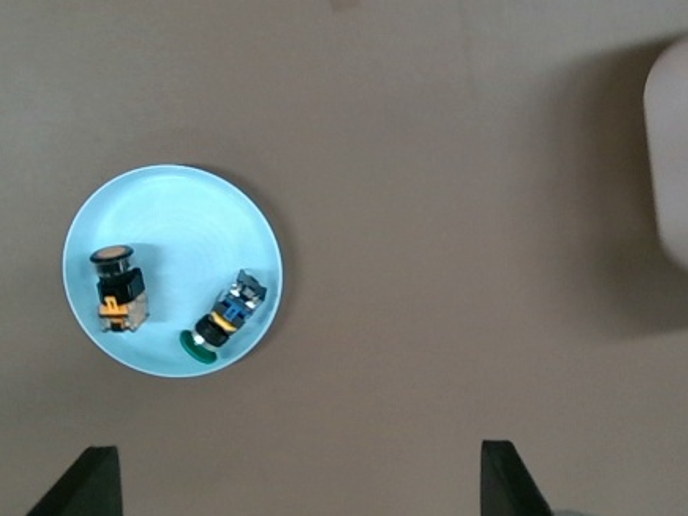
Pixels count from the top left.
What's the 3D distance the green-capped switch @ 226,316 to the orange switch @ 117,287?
3.6 in
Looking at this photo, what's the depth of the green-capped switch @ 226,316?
19.9 in
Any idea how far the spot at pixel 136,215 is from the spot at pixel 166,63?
5.1 in
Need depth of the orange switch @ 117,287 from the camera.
19.7 in
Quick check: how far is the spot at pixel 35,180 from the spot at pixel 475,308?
15.6 in
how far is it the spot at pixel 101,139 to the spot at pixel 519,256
14.6 in
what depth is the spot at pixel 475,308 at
21.5 in
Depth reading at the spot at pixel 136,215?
20.4 in
